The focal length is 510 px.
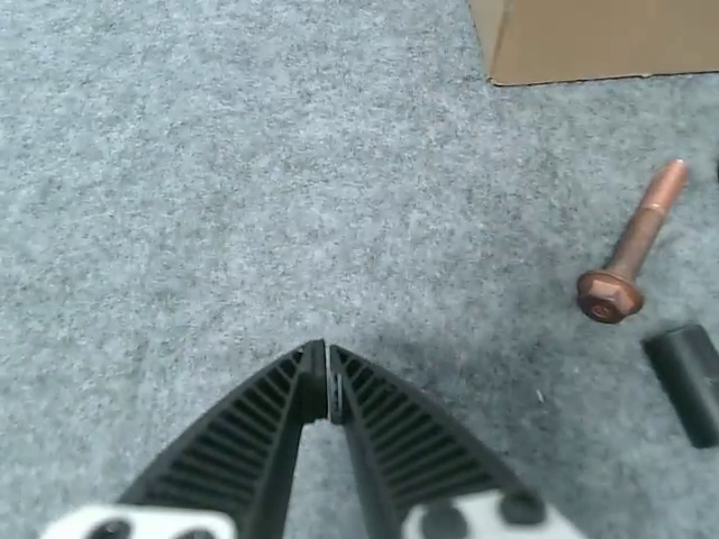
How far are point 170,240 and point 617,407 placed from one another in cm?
12.5

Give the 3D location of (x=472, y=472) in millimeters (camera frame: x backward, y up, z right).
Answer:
(-85, -35, 21)

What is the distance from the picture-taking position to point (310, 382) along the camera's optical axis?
0.371ft

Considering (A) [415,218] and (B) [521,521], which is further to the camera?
(A) [415,218]

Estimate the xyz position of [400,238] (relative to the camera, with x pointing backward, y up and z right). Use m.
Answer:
(-0.139, 0.007, 0.014)

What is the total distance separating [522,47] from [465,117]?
28 millimetres

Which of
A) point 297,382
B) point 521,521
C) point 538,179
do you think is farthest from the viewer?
point 538,179

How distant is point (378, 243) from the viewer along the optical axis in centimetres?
13.8

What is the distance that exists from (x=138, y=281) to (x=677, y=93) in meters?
0.168

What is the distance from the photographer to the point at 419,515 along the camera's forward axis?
75 millimetres

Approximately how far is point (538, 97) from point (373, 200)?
0.201 ft

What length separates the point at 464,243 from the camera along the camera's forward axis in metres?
0.141

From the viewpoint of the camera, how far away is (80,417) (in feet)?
0.401

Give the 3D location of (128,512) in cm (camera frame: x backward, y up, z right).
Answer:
(-7.3, -3.6, -3.2)

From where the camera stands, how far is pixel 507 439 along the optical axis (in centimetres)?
13.0

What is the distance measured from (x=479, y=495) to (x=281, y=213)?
85 millimetres

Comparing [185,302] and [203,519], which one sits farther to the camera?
[185,302]

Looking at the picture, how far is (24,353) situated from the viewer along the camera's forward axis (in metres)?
0.125

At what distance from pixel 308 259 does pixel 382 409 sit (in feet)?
0.158

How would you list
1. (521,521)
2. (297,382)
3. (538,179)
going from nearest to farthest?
1. (521,521)
2. (297,382)
3. (538,179)

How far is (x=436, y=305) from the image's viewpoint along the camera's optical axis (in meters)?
0.136

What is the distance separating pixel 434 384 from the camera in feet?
0.432
